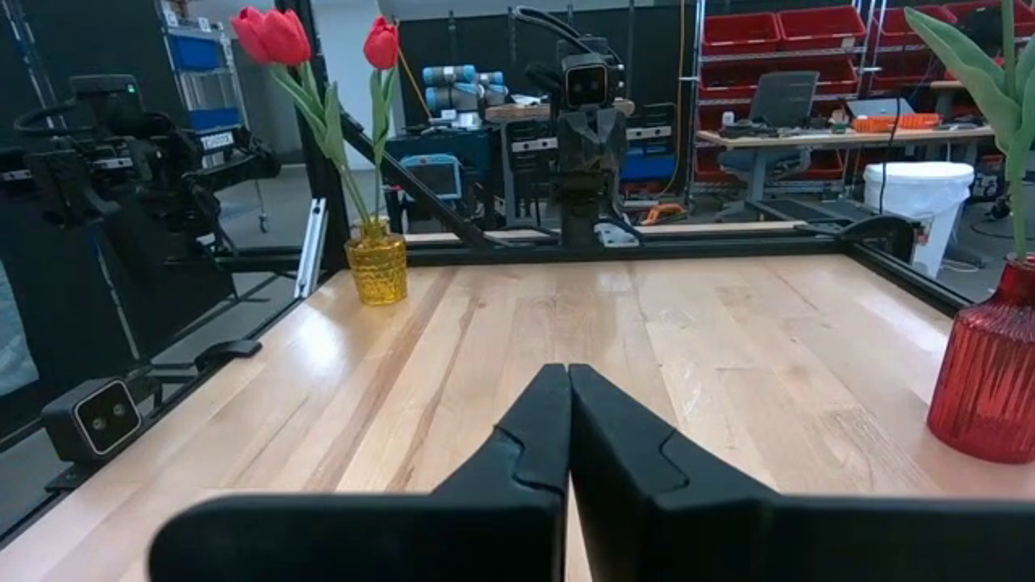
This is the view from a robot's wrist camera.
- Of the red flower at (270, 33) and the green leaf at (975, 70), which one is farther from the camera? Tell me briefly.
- The red flower lies farther out.
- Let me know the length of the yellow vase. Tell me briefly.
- I make the yellow vase about 0.099 metres.
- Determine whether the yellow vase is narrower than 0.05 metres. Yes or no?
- no
